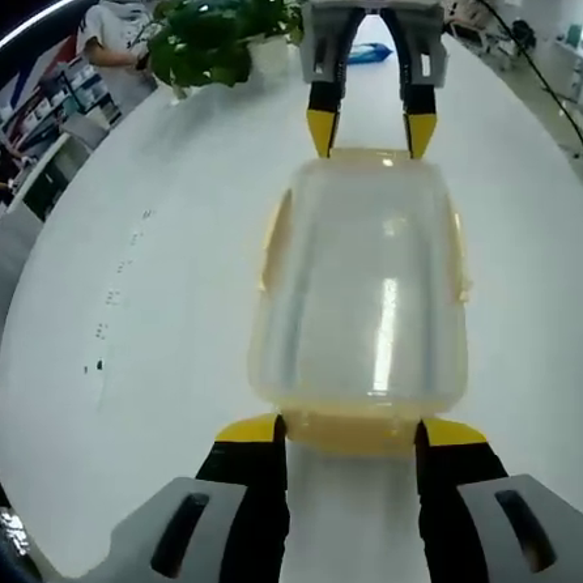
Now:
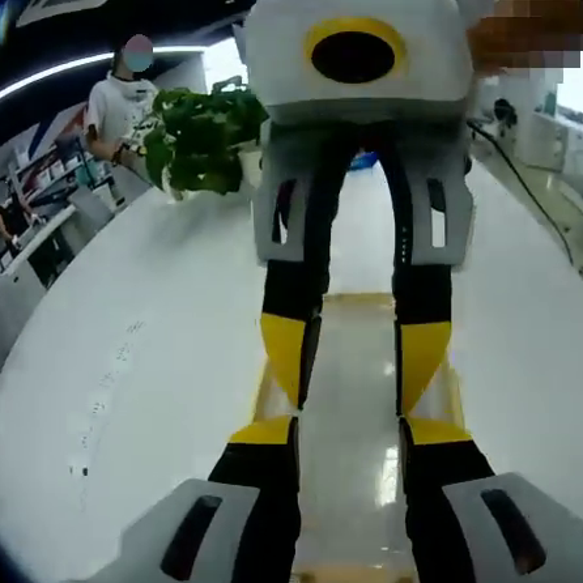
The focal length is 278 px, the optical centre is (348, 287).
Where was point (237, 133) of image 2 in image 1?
[246, 27]
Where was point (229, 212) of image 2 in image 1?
[235, 104]
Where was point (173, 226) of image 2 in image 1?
[177, 124]
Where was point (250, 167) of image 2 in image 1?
[260, 58]
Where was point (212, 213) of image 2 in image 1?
[217, 108]
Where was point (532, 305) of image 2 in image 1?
[536, 193]
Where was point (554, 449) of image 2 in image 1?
[554, 324]
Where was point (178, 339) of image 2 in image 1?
[192, 214]
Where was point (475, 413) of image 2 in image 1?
[481, 274]
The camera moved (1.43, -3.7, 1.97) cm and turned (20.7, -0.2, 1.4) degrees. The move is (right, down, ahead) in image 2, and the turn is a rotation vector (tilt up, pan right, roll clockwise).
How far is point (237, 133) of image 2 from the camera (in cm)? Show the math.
Same point in image 1: (246, 27)
Lens distortion: too large to triangulate
Depth ≈ 40.8 cm
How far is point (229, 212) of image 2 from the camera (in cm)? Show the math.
Same point in image 1: (235, 104)
Lens distortion: too large to triangulate
Depth ≈ 51.0 cm
